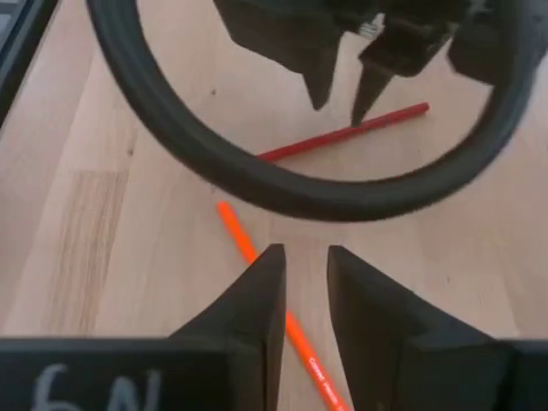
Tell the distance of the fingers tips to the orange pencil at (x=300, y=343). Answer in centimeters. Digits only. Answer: 10.5
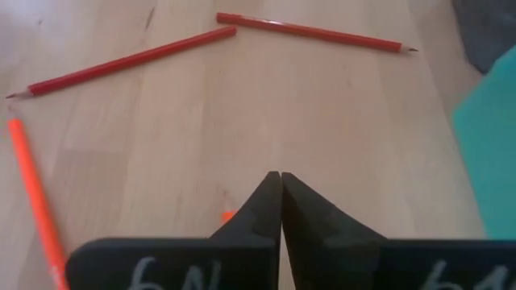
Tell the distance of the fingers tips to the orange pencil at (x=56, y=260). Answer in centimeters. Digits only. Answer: 14.0
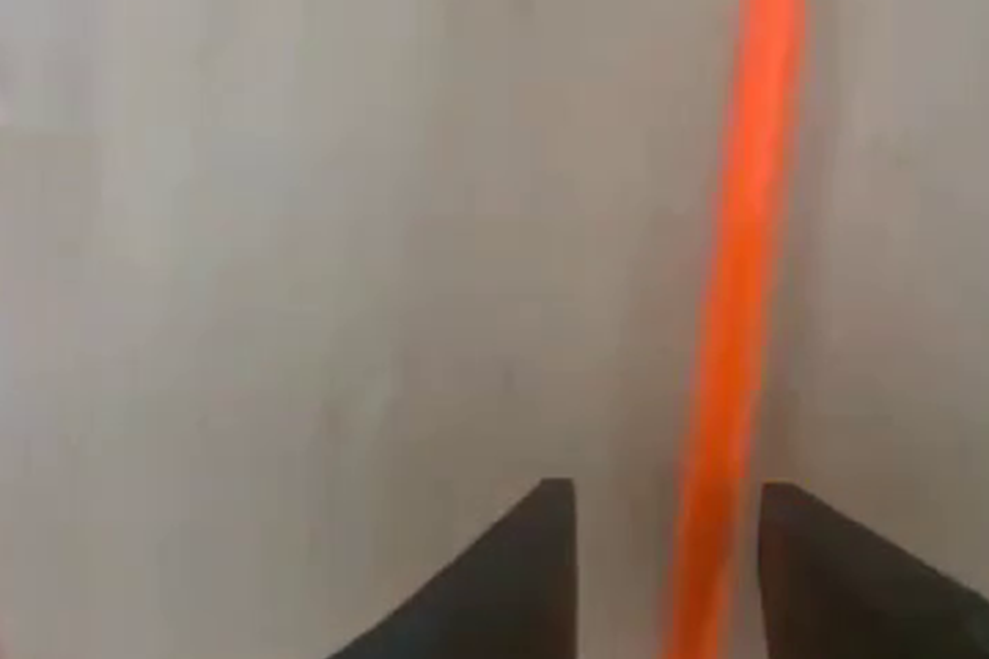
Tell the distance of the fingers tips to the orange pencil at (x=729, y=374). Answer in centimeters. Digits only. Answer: 2.5
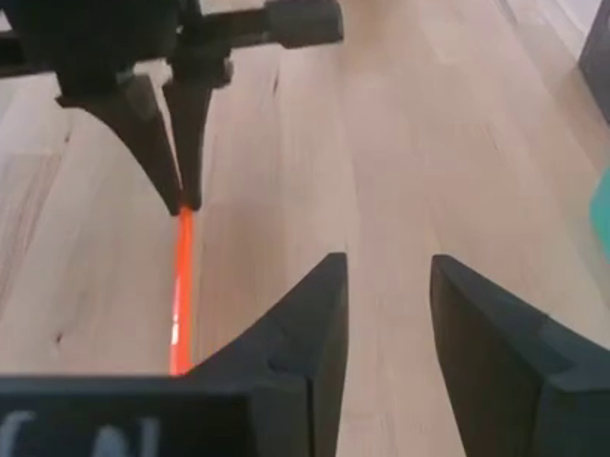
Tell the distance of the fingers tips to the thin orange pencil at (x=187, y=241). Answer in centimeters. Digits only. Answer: 19.7
